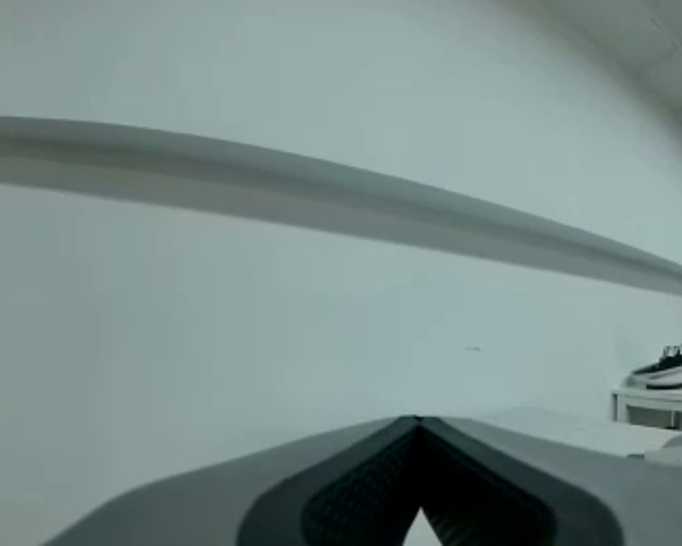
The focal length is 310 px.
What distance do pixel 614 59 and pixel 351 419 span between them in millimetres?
2767

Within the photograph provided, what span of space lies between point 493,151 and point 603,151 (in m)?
0.80

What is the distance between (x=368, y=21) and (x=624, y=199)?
141.3 cm

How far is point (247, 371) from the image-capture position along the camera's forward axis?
2.654 ft

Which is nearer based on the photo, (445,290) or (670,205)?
(445,290)

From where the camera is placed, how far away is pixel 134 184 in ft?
2.73

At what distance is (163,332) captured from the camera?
0.79 meters

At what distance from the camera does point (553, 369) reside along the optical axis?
1006 millimetres

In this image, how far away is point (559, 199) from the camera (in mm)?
978

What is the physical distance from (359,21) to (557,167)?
3.085ft

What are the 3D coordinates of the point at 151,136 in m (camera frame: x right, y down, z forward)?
(-0.506, -0.343, 0.750)

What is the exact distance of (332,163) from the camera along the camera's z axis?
808 millimetres

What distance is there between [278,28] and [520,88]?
973 millimetres

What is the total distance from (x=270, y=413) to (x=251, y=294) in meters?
0.31

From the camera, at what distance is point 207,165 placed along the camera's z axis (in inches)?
34.37

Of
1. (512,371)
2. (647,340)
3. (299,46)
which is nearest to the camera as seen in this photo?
(299,46)

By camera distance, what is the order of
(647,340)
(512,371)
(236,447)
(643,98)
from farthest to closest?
(643,98), (647,340), (512,371), (236,447)

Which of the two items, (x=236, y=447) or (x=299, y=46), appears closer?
(x=236, y=447)

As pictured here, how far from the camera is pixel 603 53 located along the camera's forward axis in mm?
1382

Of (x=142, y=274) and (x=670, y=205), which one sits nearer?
(x=142, y=274)

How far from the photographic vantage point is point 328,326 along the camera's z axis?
0.87m

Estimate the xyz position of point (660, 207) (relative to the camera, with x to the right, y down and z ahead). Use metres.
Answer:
(1.801, -0.372, 1.195)

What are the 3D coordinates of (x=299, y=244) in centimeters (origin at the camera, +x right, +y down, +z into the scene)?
(-11.8, -7.9, 89.4)
